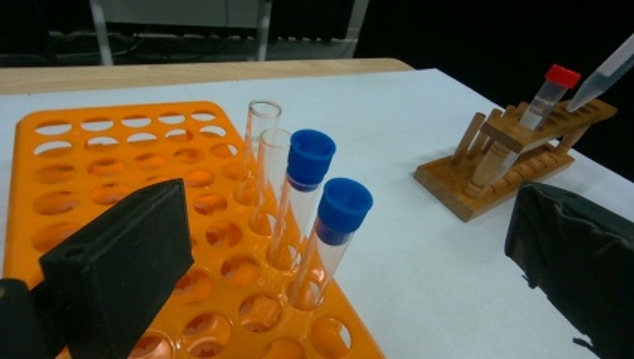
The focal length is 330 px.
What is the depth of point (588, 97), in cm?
25.7
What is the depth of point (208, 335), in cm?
12.7
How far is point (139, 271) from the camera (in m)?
0.067
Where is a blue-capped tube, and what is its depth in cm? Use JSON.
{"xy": [344, 207], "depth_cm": 9.8}
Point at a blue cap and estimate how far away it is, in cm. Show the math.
Position in the image: (313, 147)
Edges: (298, 185), (317, 131)
Size in pixels = √((317 − 298)² + (185 − 131)²) = 57 px
Physical size ≈ 2.1 cm
Depth = focal length × physical size / size in pixels = 330 × 2.1 / 57 = 12.2 cm
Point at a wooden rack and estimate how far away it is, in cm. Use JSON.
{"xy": [462, 177], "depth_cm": 31.4}
